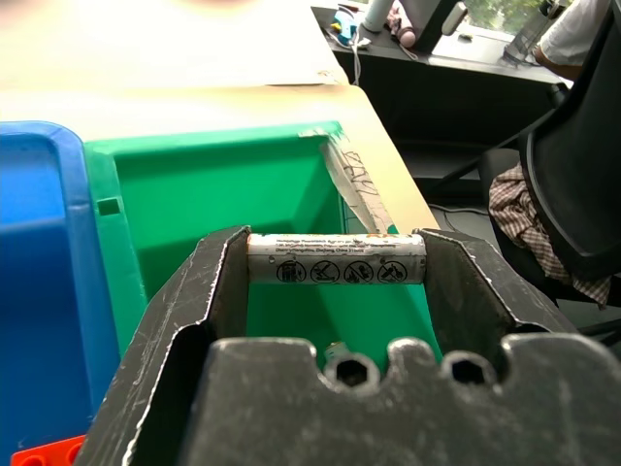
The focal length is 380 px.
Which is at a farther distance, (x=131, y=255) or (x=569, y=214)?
(x=569, y=214)

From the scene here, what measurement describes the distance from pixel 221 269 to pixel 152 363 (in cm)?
2.0

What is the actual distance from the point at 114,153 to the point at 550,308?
0.159 meters

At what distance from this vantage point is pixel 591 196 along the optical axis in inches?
33.63

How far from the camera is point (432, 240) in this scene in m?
0.094

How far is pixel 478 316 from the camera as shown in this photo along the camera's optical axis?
6.8cm

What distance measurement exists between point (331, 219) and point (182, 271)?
0.155m

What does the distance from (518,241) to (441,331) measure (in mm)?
1075

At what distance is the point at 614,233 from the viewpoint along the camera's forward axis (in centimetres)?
80.8

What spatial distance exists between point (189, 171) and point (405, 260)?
0.119m

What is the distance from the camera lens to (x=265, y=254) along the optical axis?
97 mm

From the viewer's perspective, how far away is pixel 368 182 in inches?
7.92

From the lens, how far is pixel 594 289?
86.2cm

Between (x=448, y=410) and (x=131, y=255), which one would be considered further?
(x=131, y=255)

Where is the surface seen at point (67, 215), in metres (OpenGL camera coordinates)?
(-0.089, 0.006, -0.143)

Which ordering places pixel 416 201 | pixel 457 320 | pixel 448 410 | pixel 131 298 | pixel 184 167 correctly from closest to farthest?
pixel 448 410 < pixel 457 320 < pixel 131 298 < pixel 184 167 < pixel 416 201

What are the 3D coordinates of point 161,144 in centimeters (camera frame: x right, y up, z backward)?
(-6.2, 3.8, -16.7)

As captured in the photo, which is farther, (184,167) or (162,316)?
(184,167)

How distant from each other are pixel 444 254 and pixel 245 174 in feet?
0.433

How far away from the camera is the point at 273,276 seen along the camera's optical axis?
0.099m

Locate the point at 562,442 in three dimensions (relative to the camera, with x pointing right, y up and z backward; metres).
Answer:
(0.031, -0.025, -0.045)

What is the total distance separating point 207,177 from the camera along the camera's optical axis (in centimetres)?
18.7

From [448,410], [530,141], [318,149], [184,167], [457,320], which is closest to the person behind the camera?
[448,410]
